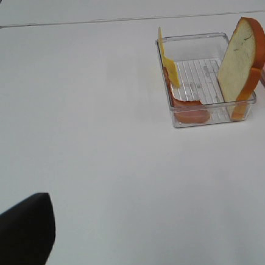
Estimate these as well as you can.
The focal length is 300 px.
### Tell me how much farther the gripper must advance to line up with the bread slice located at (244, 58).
349 mm

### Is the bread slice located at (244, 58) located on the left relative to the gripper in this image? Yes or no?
no

